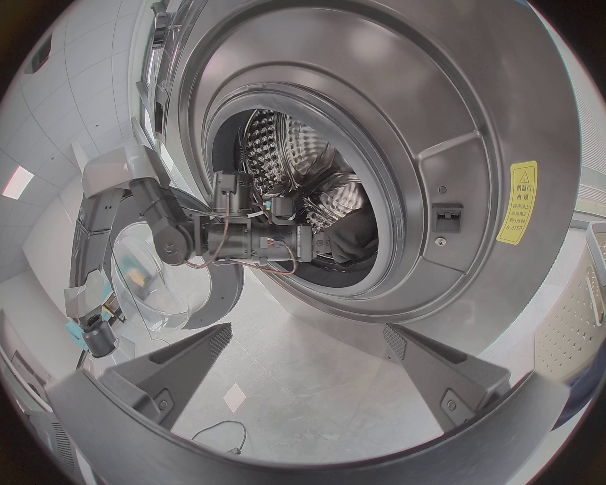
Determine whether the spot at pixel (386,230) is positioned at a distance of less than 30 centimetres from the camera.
yes
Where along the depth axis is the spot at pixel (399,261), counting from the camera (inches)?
5.6
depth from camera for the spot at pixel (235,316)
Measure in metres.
0.777
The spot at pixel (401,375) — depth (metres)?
0.322
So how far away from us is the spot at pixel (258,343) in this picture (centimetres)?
59.5
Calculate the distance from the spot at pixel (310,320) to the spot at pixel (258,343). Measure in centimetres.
27.1
